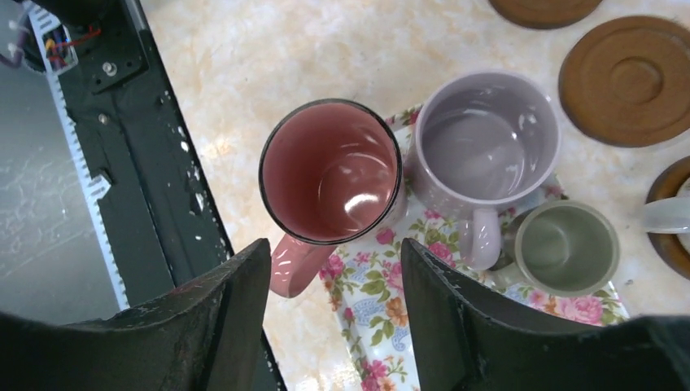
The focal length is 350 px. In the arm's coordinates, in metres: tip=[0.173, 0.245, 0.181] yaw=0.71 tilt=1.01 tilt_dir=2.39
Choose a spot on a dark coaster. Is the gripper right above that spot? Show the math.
Dark coaster: pixel (671, 252)
Where the gripper would land: (352, 245)
Gap right in the image ≈ 0.236 m
Gap up in the image ≈ -0.003 m
Image right, in the arm's axes = (cos(yaw), sin(yaw)) = (cos(0.71), sin(0.71)) = (0.758, 0.652)
Image up, in the arm's axes = (-sin(yaw), cos(yaw)) = (-0.652, 0.758)
Move = gap right * image right + gap up * image up = 0.236 * (0.758, 0.652) + (-0.003) * (-0.652, 0.758) = (0.181, 0.152) m
New position = tip + move = (0.173, 0.245) + (0.181, 0.152) = (0.354, 0.397) m
Distance to move = sqrt(0.181^2 + 0.152^2) = 0.236 m
Lined up (within 0.02 m)? 0.236 >= 0.02, so no
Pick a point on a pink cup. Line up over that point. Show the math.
Pink cup: pixel (331, 159)
Where the gripper would land: (352, 245)
Gap right in the image ≈ -0.029 m
Gap up in the image ≈ 0.072 m
Image right, in the arm's axes = (cos(yaw), sin(yaw)) = (cos(0.71), sin(0.71)) = (0.758, 0.652)
Image up, in the arm's axes = (-sin(yaw), cos(yaw)) = (-0.652, 0.758)
Move = gap right * image right + gap up * image up = -0.029 * (0.758, 0.652) + 0.072 * (-0.652, 0.758) = (-0.069, 0.036) m
New position = tip + move = (0.173, 0.245) + (-0.069, 0.036) = (0.104, 0.281) m
Distance to move = sqrt((-0.069)^2 + 0.036^2) = 0.078 m
Lined up already (within 0.02 m)? 0.078 >= 0.02, so no
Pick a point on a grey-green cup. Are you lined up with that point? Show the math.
Grey-green cup: pixel (561, 248)
Where the gripper would land: (352, 245)
Gap right in the image ≈ 0.157 m
Gap up in the image ≈ -0.002 m
Image right, in the arm's axes = (cos(yaw), sin(yaw)) = (cos(0.71), sin(0.71)) = (0.758, 0.652)
Image up, in the arm's axes = (-sin(yaw), cos(yaw)) = (-0.652, 0.758)
Move = gap right * image right + gap up * image up = 0.157 * (0.758, 0.652) + (-0.002) * (-0.652, 0.758) = (0.120, 0.101) m
New position = tip + move = (0.173, 0.245) + (0.120, 0.101) = (0.293, 0.346) m
Distance to move = sqrt(0.120^2 + 0.101^2) = 0.157 m
Lined up (within 0.02 m)? 0.157 >= 0.02, so no
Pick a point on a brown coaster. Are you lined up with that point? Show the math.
Brown coaster: pixel (624, 83)
Where the gripper would land: (352, 245)
Gap right in the image ≈ 0.214 m
Gap up in the image ≈ 0.134 m
Image right, in the arm's axes = (cos(yaw), sin(yaw)) = (cos(0.71), sin(0.71)) = (0.758, 0.652)
Image up, in the arm's axes = (-sin(yaw), cos(yaw)) = (-0.652, 0.758)
Move = gap right * image right + gap up * image up = 0.214 * (0.758, 0.652) + 0.134 * (-0.652, 0.758) = (0.075, 0.241) m
New position = tip + move = (0.173, 0.245) + (0.075, 0.241) = (0.248, 0.486) m
Distance to move = sqrt(0.075^2 + 0.241^2) = 0.252 m
Lined up (within 0.02 m)? 0.252 >= 0.02, so no
